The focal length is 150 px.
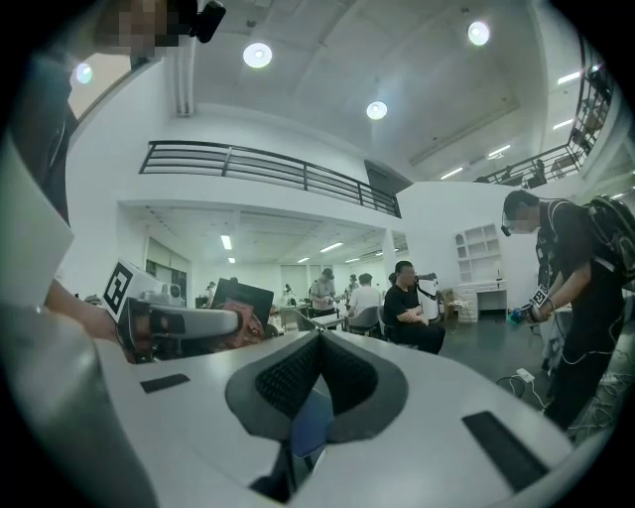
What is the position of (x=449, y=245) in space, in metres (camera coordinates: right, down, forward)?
(3.423, -0.312, 3.226)

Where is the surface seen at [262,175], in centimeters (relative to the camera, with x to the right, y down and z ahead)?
(-116.3, -166.5, 270.7)

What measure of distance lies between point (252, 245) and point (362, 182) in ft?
14.05

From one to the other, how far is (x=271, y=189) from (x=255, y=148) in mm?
1406

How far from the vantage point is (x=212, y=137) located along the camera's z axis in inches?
93.15

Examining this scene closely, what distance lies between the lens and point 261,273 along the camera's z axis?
684.3cm

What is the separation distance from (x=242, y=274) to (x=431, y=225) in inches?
294.94

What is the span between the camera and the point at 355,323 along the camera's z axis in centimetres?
201.3

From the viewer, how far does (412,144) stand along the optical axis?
5.01 m

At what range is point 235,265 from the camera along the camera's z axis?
6.37m

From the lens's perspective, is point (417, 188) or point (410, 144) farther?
point (410, 144)

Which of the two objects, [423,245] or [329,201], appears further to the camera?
[423,245]

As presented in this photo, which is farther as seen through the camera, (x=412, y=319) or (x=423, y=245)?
(x=423, y=245)

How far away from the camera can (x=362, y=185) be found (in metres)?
4.18

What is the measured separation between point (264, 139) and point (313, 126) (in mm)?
1728

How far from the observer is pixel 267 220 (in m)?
3.46

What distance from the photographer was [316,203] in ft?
9.69

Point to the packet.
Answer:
(219,331)
